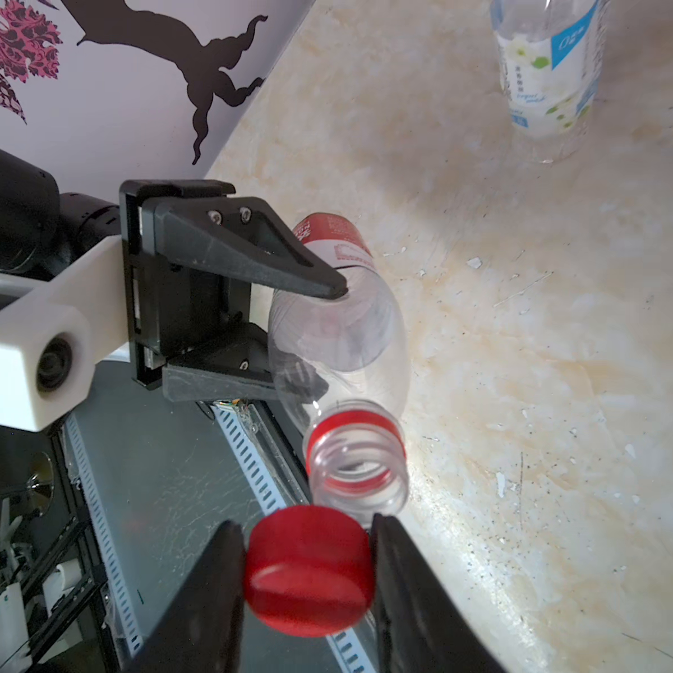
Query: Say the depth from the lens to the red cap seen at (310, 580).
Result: 8.1cm.
